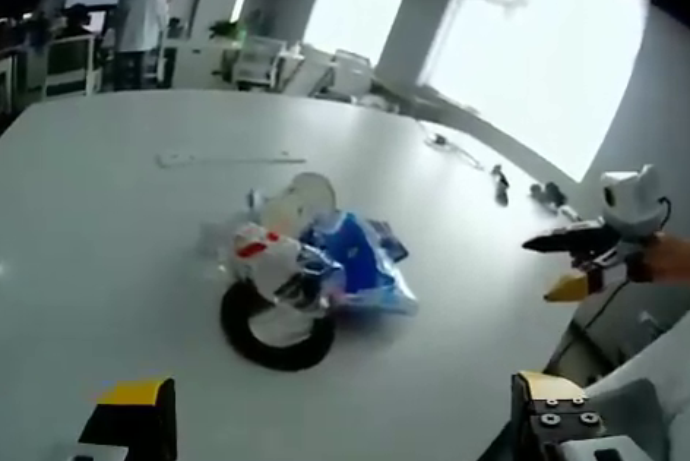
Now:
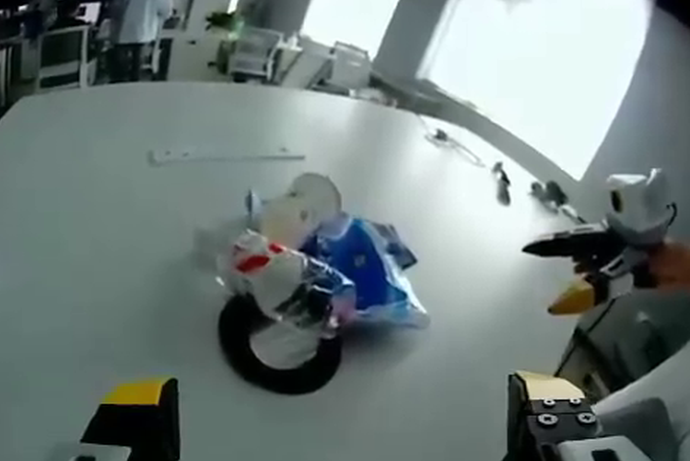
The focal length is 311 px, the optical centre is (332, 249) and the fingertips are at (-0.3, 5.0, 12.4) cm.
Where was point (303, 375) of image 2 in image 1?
[298, 352]
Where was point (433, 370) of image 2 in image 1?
[424, 353]
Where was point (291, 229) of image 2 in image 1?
[288, 222]
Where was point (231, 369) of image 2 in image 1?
[231, 348]
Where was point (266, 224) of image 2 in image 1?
[266, 218]
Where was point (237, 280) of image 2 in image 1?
[239, 267]
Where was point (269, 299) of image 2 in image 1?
[267, 283]
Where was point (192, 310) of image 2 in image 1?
[195, 297]
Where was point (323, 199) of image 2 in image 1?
[320, 197]
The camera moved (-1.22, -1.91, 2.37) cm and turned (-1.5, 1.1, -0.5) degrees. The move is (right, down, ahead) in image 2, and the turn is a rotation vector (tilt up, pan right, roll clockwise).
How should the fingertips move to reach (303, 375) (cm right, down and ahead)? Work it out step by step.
In image 1: (298, 352)
Lens distortion: too large to triangulate
Estimated depth ≈ 24.6 cm
Right of the camera ≈ -2.5 cm
Down from the camera ≈ 10.6 cm
Offset = (right, down, depth) − fingertips = (-2.5, 10.6, 24.6) − (-0.3, 5.0, 12.4) = (-2.2, 5.6, 12.2) cm
Between the fingers? no
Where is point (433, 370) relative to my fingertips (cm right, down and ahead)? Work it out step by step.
In image 1: (424, 353)
Lens distortion: too large to triangulate
Estimated depth ≈ 29.5 cm
Right of the camera ≈ 10.5 cm
Down from the camera ≈ 12.7 cm
Offset = (right, down, depth) − fingertips = (10.5, 12.7, 29.5) − (-0.3, 5.0, 12.4) = (10.8, 7.7, 17.1) cm
Between the fingers? no
